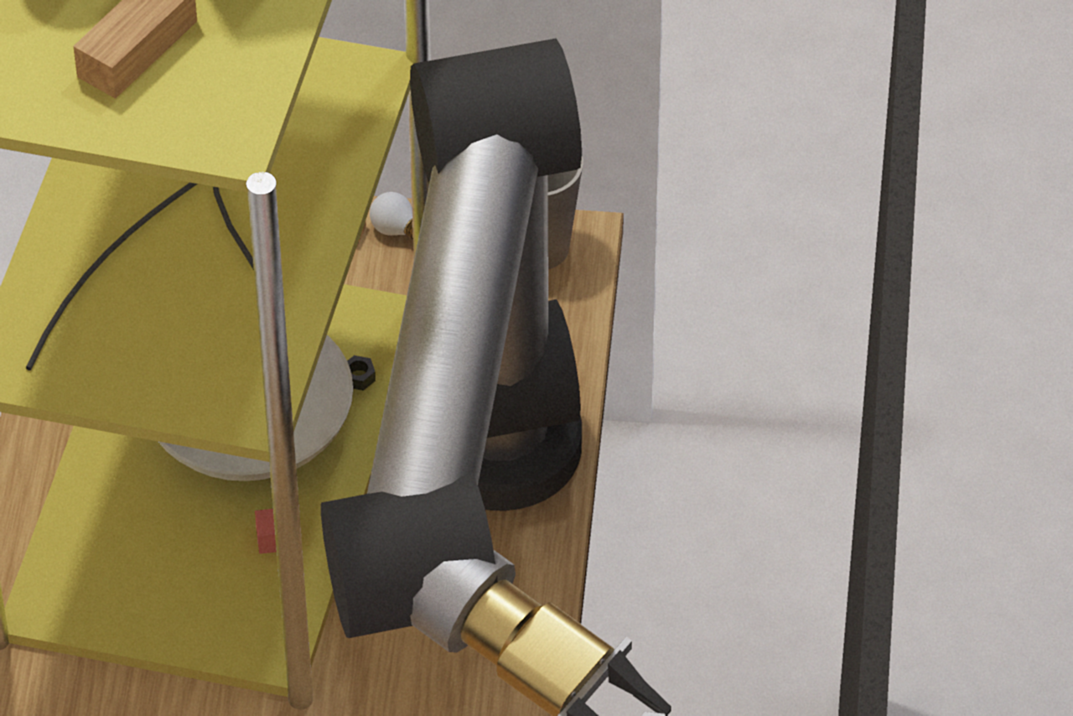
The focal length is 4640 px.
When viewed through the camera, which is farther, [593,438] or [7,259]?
[7,259]

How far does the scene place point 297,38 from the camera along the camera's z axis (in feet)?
11.035

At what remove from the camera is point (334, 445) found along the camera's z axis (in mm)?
3922

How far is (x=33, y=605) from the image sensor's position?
3.819m

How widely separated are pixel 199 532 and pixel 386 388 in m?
0.216

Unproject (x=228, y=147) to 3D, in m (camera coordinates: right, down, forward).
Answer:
(-0.219, -0.149, 3.298)

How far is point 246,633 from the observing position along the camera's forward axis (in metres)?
3.800

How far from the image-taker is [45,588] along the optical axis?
3.830 metres

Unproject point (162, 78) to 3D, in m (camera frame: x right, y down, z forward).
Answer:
(-0.270, -0.201, 3.340)

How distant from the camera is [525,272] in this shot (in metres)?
3.702

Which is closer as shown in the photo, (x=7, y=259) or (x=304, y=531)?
(x=304, y=531)

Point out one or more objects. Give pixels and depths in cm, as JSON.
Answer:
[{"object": "nut", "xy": [363, 366], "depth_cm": 396.8}]

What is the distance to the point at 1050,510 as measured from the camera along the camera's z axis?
4795 millimetres

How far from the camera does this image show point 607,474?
15.837ft

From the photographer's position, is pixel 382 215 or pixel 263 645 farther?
pixel 382 215

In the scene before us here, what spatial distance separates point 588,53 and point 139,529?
2.652 feet

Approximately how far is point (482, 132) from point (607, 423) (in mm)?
1340

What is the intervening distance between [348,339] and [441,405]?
53.2 centimetres
